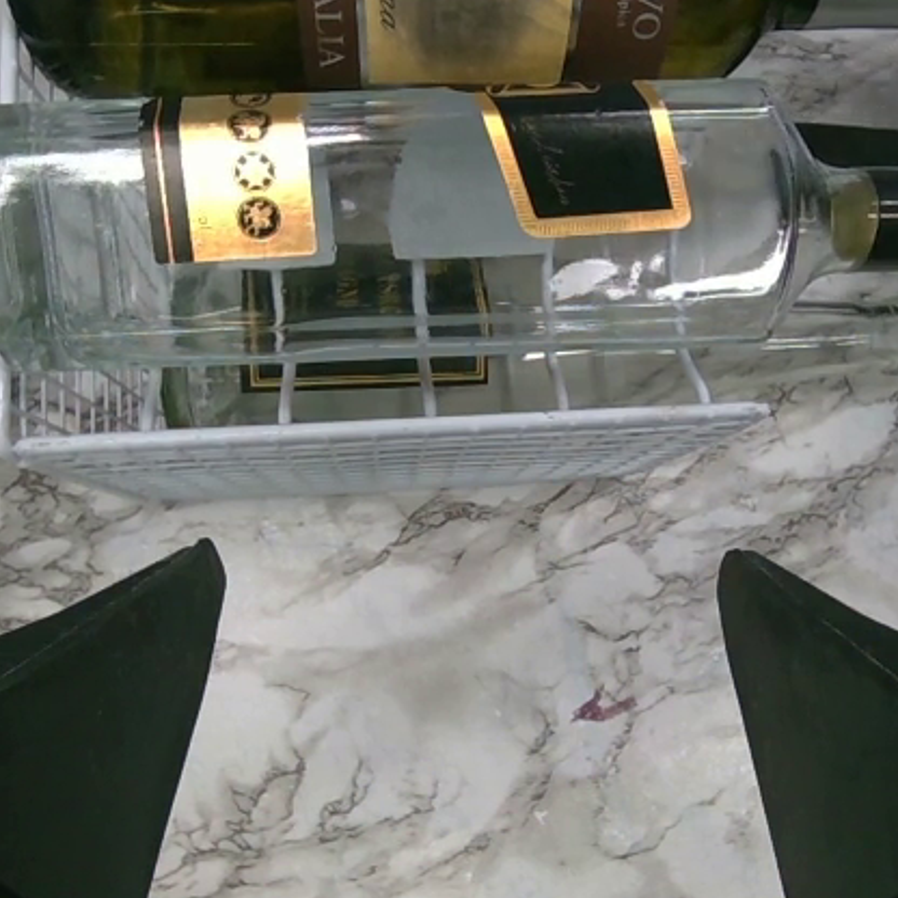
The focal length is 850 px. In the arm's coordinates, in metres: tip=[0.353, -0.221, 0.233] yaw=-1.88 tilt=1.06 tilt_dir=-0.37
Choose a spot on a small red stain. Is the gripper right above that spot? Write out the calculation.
Small red stain: at (599, 704)
Where the gripper would land: (431, 598)
Offset right in the picture ~ 0.072 m
Offset up in the picture ~ -0.044 m
Picture right, in the arm's axes = (cos(yaw), sin(yaw)) = (cos(-1.88), sin(-1.88)) = (-0.304, -0.953)
Picture up, in the arm's axes = (-sin(yaw), cos(yaw)) = (0.953, -0.304)
Move = offset right * picture right + offset up * picture up = 0.072 * (-0.304, -0.953) + (-0.044) * (0.953, -0.304) = (-0.064, -0.055) m
Target = tip + move = (0.353, -0.221) + (-0.064, -0.055) = (0.289, -0.276) m
Length of the move = sqrt((-0.064)**2 + (-0.055)**2) = 0.084 m
Lined up (within 0.02 m)? 0.084 >= 0.02, so no
